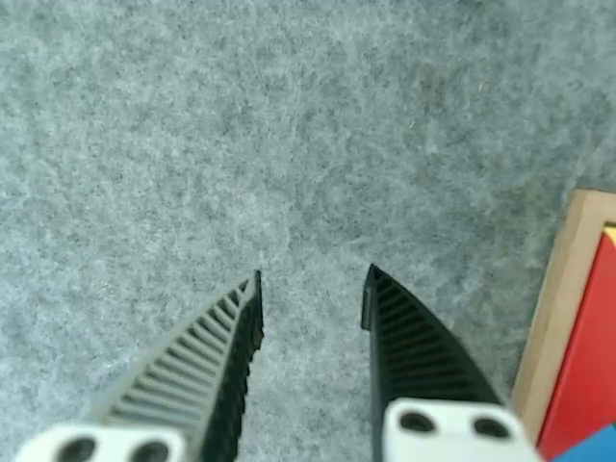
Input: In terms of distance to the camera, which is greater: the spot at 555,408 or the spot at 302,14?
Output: the spot at 555,408
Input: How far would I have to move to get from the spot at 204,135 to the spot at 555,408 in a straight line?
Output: roughly 153 millimetres
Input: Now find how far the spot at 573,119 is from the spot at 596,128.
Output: roughly 8 millimetres
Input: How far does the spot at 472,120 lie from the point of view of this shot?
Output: roughly 139 millimetres
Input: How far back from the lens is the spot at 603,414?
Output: roughly 155 millimetres
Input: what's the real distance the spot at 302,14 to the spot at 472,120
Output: roughly 62 millimetres
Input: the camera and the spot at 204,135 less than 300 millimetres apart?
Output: yes
